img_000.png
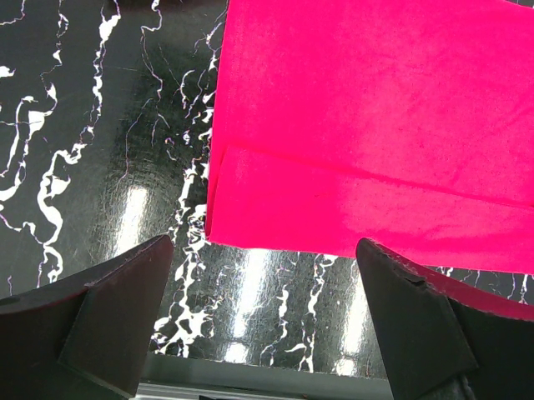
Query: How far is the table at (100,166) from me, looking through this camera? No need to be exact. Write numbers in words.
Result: thirty centimetres
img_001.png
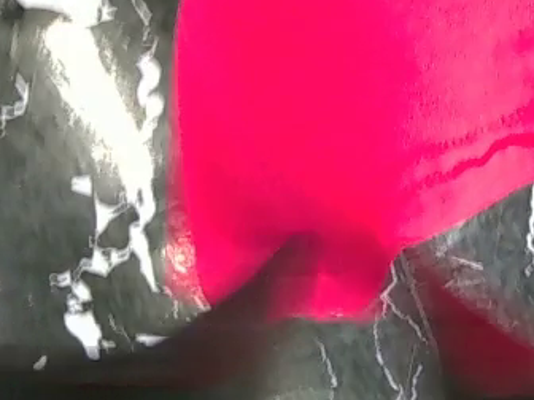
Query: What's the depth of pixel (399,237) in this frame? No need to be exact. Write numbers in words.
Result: sixteen centimetres
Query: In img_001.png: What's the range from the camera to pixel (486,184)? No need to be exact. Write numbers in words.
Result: fifteen centimetres
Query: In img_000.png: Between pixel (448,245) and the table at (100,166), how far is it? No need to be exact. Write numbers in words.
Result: thirty-nine centimetres
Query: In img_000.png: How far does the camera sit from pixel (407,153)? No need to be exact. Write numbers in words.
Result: thirty-eight centimetres
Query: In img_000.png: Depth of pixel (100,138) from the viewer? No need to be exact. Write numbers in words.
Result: thirty centimetres
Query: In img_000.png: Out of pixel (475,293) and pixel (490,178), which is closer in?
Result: pixel (475,293)
